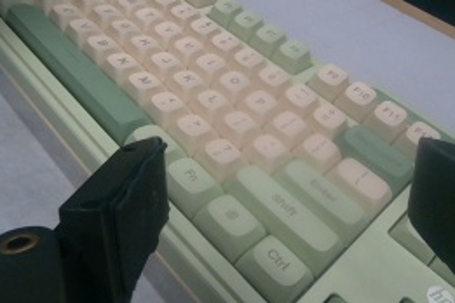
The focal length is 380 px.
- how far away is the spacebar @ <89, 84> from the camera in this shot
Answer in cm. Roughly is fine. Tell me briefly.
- From the lens, the spacebar @ <89, 84> is about 17cm away.
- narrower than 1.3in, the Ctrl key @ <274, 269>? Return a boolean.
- True
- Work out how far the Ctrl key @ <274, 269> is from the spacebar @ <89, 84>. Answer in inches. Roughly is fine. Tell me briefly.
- The distance from the Ctrl key @ <274, 269> to the spacebar @ <89, 84> is 5in.
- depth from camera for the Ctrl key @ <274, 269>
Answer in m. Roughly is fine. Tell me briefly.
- From the lens, the Ctrl key @ <274, 269> is about 0.13m away.
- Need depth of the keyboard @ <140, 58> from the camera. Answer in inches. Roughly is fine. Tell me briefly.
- The camera is separated from the keyboard @ <140, 58> by 8in.
